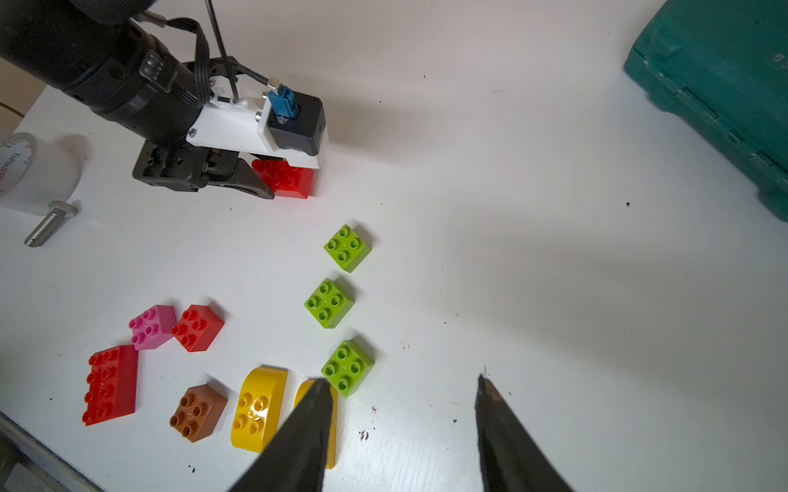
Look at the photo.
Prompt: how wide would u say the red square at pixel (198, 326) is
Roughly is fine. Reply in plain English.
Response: The breadth of the red square at pixel (198, 326) is about 4 centimeters.

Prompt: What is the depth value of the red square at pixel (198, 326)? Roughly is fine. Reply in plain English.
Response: The photo places the red square at pixel (198, 326) at a depth of 27 centimeters.

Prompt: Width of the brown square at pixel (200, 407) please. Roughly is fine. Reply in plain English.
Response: A grasp on the brown square at pixel (200, 407) requires a jaw opening of about 4 centimeters.

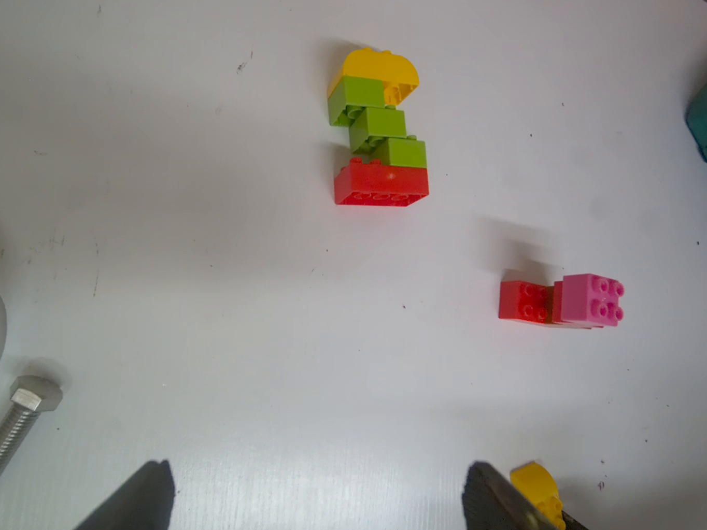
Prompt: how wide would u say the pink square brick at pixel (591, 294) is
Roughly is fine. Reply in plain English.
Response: The breadth of the pink square brick at pixel (591, 294) is about 4 centimeters.

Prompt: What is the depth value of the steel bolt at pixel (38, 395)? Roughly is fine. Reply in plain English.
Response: The photo places the steel bolt at pixel (38, 395) at a depth of 18 centimeters.

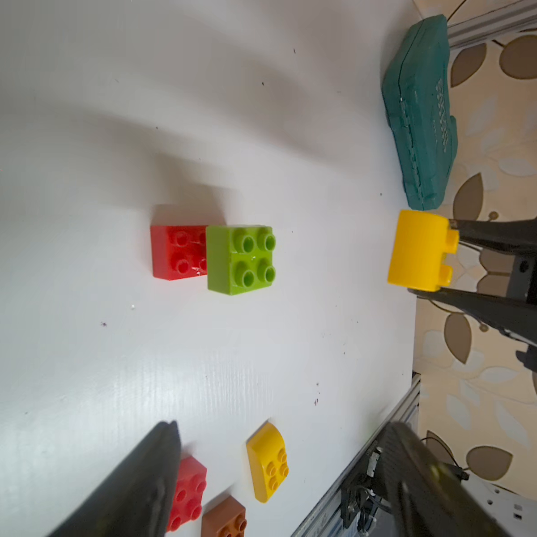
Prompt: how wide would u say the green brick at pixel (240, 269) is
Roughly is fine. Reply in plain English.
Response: The breadth of the green brick at pixel (240, 269) is about 4 centimeters.

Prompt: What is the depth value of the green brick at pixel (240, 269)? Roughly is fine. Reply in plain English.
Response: The photo places the green brick at pixel (240, 269) at a depth of 15 centimeters.

